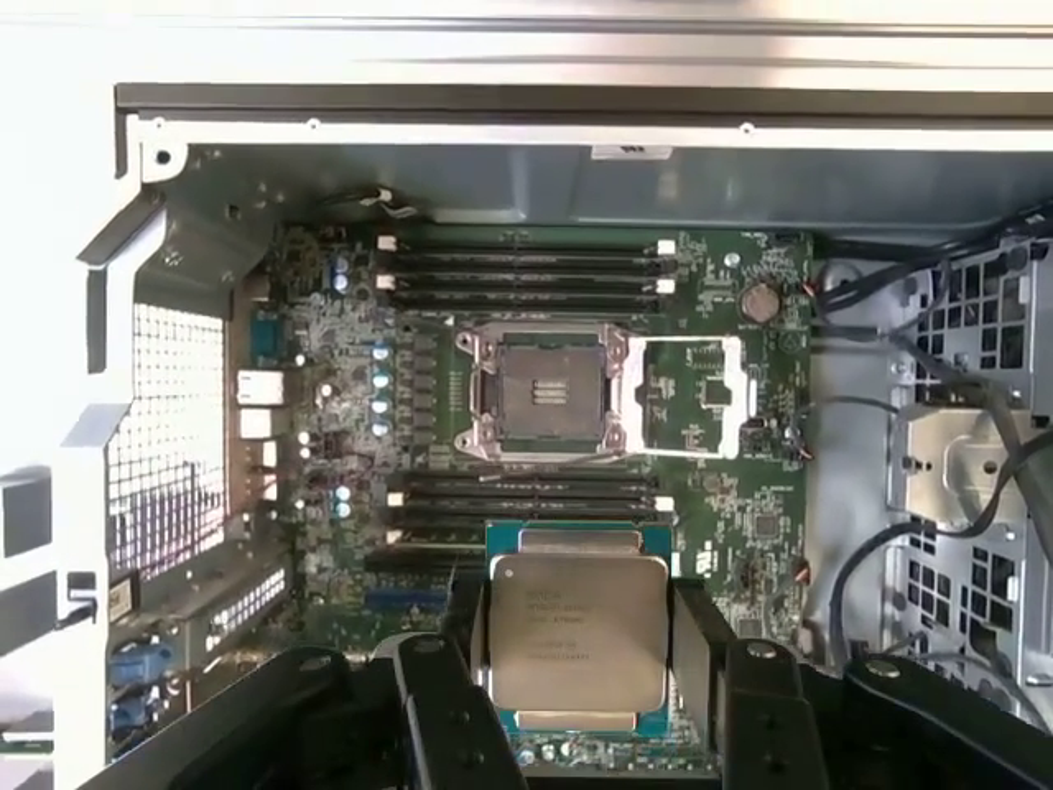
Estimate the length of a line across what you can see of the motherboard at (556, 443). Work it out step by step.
Physical size ~ 27.9 cm
Endpoints: (296, 440), (806, 446)
Size in the image = sqrt((806 - 296)**2 + (446 - 440)**2) = 510 px
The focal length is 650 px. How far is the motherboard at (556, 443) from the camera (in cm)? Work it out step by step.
Distance from the camera = focal length * physical size / size in the image = 650 * 27.9 / 510 = 35.6 cm
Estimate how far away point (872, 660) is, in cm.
11.1
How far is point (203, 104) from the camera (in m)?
0.207
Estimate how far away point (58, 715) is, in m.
0.213
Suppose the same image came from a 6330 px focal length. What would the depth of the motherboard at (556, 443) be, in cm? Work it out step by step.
Distance from the camera = focal length * physical size / size in the image = 6330 * 27.9 / 510 = 346.3 cm
